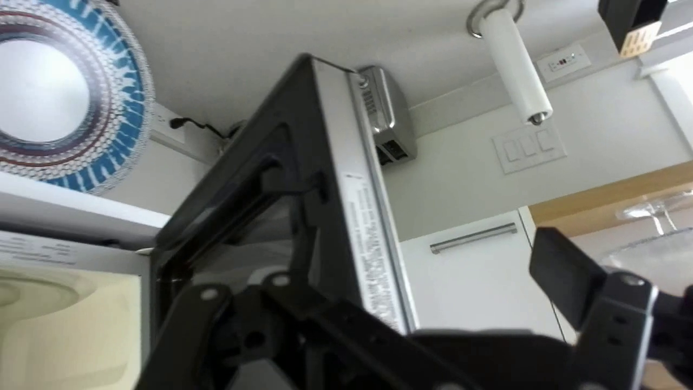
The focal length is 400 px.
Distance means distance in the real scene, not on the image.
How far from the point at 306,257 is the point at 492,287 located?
70.6 cm

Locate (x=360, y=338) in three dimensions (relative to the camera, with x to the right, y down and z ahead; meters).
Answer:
(0.002, 0.030, 0.085)

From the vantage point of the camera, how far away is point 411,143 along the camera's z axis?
1142 millimetres

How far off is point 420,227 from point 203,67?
729 millimetres

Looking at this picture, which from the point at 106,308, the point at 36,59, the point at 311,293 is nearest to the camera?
the point at 311,293

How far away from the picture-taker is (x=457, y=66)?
3.757 ft

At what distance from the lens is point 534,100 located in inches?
33.06

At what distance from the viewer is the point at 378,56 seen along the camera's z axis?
40.69 inches

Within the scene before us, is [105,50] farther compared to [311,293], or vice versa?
[105,50]

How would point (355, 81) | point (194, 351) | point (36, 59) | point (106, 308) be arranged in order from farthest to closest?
point (36, 59), point (106, 308), point (355, 81), point (194, 351)

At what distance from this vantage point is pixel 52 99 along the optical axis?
27.54 inches

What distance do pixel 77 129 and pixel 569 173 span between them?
114.0 centimetres

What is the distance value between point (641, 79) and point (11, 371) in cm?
144.1

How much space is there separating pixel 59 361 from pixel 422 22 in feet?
3.110

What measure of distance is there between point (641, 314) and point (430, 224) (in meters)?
1.097

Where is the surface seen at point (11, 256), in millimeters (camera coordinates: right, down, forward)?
(-308, 55, 362)

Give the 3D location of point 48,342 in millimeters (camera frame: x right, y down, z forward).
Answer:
(-407, 198, 537)

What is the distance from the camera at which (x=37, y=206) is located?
1.195 feet

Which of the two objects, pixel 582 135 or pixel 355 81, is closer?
pixel 355 81

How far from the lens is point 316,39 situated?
0.932 meters

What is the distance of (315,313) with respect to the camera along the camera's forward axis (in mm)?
93

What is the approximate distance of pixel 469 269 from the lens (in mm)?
784

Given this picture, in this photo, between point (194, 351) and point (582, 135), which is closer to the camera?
point (194, 351)
